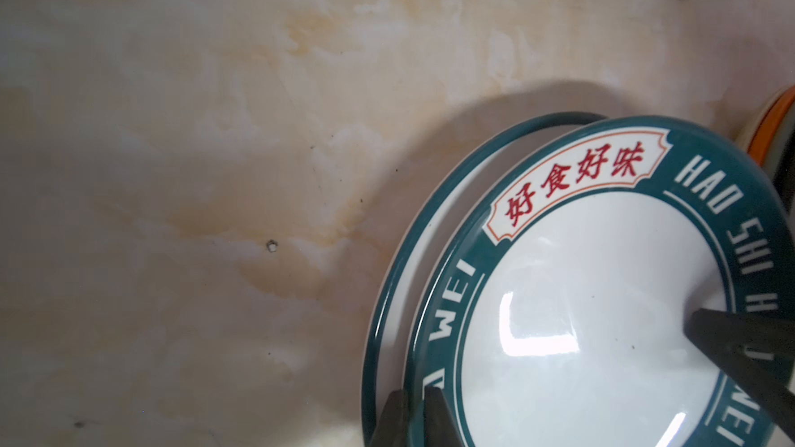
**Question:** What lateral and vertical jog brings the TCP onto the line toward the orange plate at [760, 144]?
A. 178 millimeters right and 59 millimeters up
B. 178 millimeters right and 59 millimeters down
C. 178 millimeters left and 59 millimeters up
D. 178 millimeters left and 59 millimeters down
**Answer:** A.

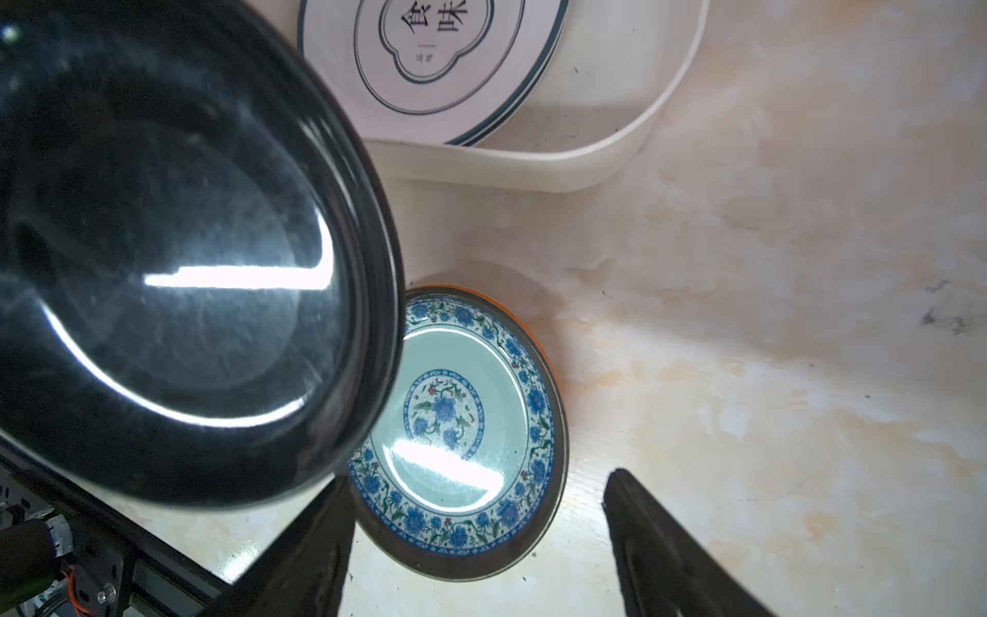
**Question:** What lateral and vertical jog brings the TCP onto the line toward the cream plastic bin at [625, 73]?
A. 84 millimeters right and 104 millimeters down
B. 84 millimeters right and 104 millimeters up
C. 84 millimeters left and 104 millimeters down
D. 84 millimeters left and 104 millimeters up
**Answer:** B.

